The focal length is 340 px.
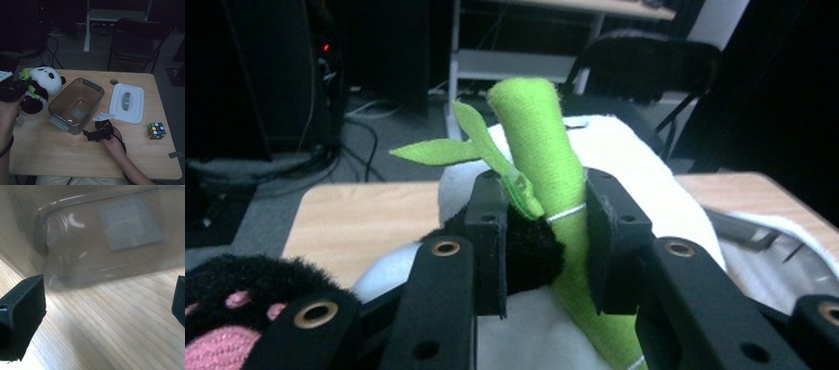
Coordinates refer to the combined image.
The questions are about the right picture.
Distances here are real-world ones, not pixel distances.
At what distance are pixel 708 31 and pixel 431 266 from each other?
2.66 metres

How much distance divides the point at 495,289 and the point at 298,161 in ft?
5.18

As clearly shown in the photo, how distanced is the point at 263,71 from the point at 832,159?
2.01m

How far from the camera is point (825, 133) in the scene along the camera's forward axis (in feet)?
3.83

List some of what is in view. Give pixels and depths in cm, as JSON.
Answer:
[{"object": "green felt bamboo stalk", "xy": [540, 163], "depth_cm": 9.7}]

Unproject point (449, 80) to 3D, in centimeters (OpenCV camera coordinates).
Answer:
(-31.3, -53.5, 172.1)

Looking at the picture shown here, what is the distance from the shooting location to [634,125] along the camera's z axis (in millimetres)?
1200

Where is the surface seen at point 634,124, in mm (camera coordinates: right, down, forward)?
(450, -219, 1207)

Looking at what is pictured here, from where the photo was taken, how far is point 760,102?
1.31 m

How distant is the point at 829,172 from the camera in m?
1.14

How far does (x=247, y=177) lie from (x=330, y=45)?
0.69m

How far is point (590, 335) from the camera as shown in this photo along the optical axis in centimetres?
9.5

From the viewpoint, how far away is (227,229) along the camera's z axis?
1112mm

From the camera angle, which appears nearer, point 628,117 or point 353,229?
point 353,229

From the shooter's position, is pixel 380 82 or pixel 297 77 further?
pixel 380 82

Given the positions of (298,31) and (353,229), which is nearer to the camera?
(353,229)

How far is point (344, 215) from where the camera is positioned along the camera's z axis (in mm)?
411

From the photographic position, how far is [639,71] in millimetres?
957
